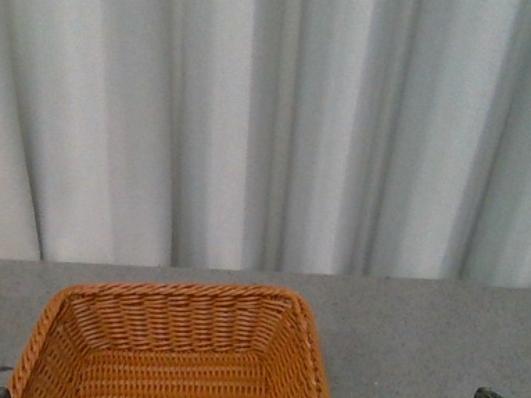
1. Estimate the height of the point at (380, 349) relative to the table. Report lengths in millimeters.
0 mm.
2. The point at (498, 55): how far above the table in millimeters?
270 mm.
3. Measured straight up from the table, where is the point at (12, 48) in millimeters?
267 mm.
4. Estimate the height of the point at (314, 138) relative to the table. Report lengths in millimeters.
171 mm.
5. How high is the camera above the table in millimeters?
347 mm.
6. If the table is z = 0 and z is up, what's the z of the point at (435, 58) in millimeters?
261 mm.
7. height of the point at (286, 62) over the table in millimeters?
253 mm.
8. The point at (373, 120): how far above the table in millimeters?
194 mm.
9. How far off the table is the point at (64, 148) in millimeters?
155 mm.
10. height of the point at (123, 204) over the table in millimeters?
91 mm.
